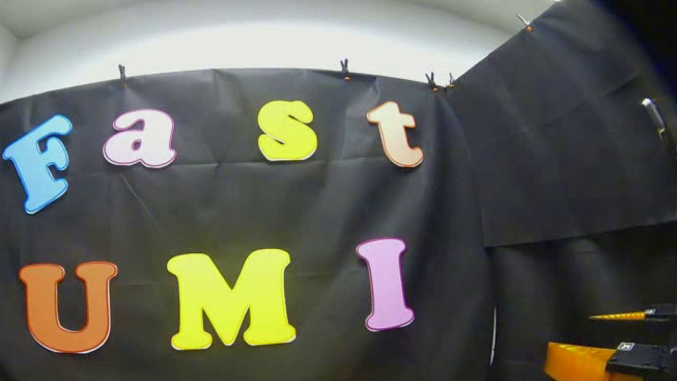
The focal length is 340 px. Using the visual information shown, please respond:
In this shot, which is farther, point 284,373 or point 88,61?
point 88,61

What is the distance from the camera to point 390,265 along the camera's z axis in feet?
3.101

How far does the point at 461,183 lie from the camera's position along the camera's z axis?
3.737 ft

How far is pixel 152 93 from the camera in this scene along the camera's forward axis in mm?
911

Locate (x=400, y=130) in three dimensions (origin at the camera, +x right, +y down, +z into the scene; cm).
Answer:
(23.1, -24.4, 115.5)

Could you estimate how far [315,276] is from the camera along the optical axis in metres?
0.865

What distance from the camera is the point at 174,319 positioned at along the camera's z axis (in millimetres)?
692

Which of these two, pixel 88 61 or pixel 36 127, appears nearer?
pixel 36 127

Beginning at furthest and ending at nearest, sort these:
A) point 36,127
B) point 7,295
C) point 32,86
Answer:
point 32,86 → point 36,127 → point 7,295

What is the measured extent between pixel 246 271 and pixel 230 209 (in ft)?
0.643

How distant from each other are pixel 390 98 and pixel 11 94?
148.9 centimetres

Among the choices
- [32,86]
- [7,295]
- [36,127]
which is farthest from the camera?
[32,86]

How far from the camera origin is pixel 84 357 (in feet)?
1.812

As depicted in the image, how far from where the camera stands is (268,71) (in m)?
1.085

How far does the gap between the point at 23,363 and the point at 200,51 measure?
1.344 meters

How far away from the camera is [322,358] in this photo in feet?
2.580

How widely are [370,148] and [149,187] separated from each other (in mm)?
687

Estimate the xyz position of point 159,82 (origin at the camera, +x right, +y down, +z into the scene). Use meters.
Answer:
(-0.540, -0.439, 0.936)

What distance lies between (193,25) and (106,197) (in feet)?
3.056

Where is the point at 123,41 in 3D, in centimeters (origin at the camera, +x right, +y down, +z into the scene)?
(-77.4, -77.6, 104.8)

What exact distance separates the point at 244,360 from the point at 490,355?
0.823 meters

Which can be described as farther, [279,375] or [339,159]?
[339,159]

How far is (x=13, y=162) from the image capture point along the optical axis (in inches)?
25.88
